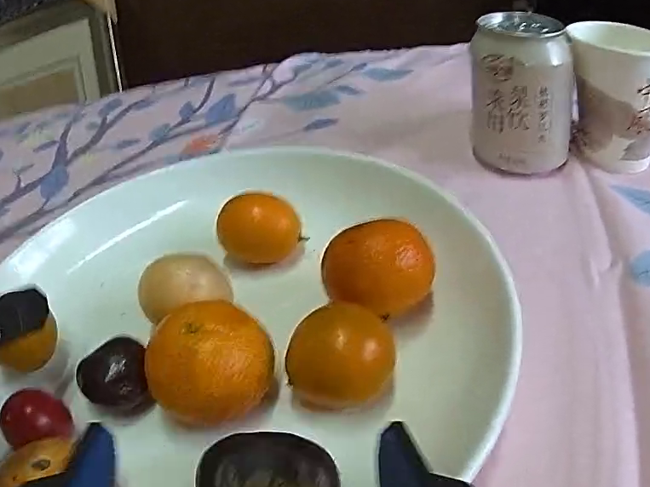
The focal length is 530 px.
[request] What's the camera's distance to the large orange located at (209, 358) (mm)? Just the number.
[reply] 177
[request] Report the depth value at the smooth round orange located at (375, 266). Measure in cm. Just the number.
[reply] 19.3
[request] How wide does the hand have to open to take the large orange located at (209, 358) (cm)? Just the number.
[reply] 4.7
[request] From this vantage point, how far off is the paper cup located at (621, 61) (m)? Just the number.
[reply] 0.216
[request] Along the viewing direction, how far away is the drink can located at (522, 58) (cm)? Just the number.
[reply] 23.6
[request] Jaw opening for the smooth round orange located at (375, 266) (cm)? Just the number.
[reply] 4.5
